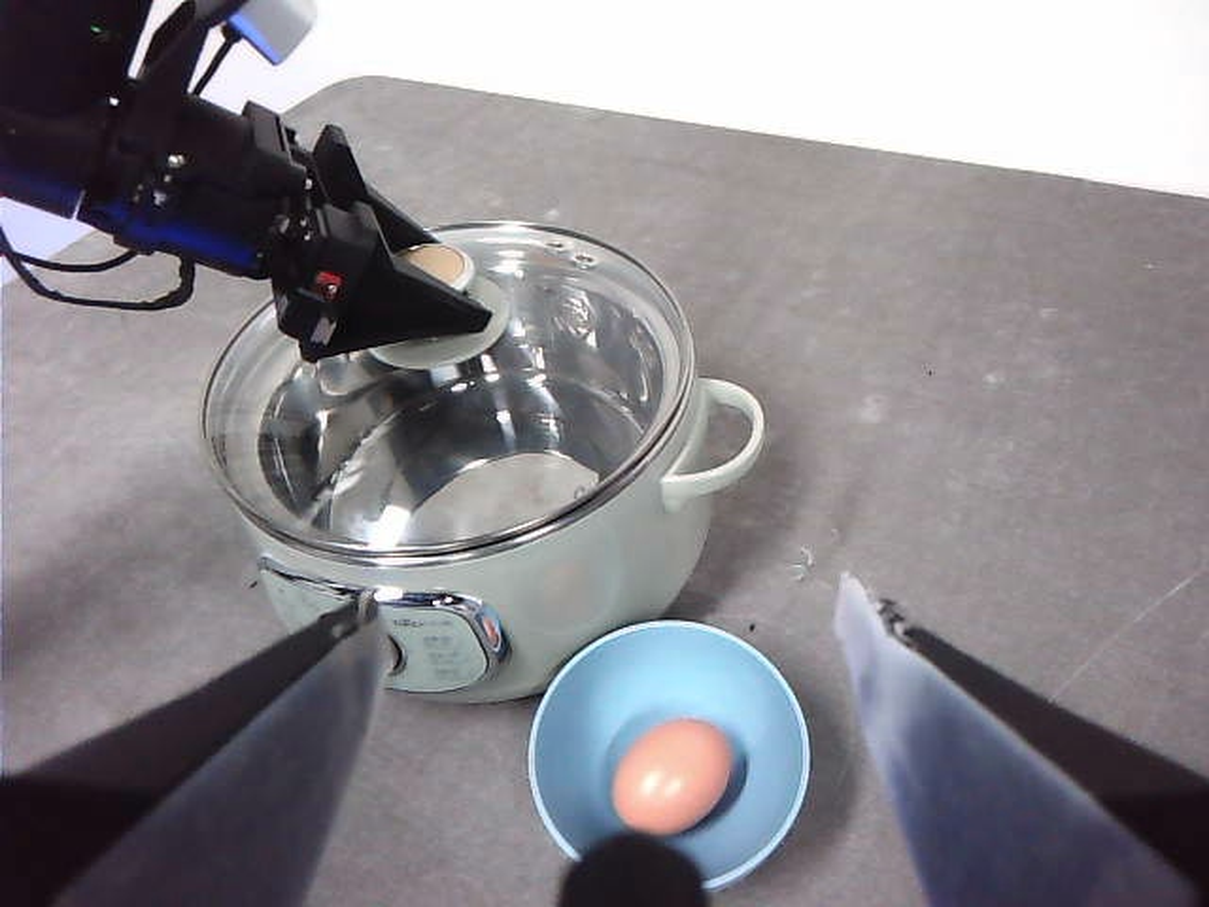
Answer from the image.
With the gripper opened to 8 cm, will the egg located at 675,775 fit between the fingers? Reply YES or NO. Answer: YES
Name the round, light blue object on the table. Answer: A bowl
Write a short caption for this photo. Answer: Robot arm gripping a pot's lid
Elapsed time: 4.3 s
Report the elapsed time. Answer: 4.3 s
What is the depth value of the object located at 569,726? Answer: The distance from the camera to the object located at 569,726 is 39.7 cm.
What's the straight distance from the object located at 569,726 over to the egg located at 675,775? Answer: In the real scene, the object located at 569,726 and the egg located at 675,775 are separated by 5.5 cm, point to point.
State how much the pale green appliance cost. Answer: Can't tell from the photo.
